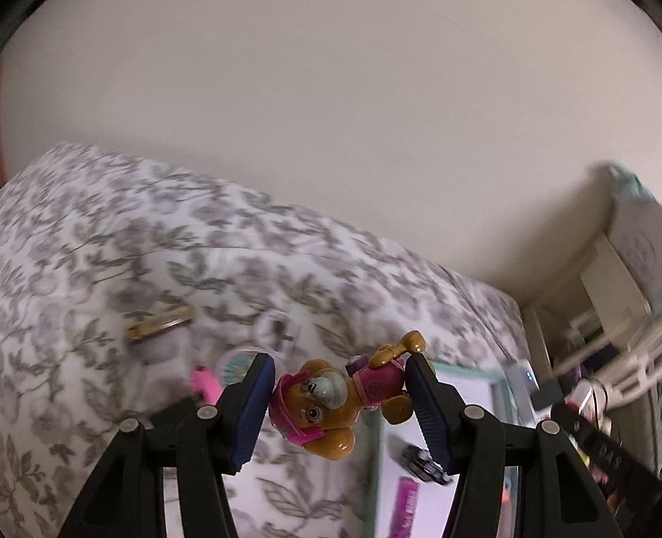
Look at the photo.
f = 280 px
I want to know how far point (512, 325) is from the camera.
49.1 centimetres
I'd like the distance from the camera to point (451, 415).
6.7 centimetres
Find the distance between point (545, 130) and the camera.
33.3 centimetres
Let me know the depth of point (476, 195).
44.5 centimetres
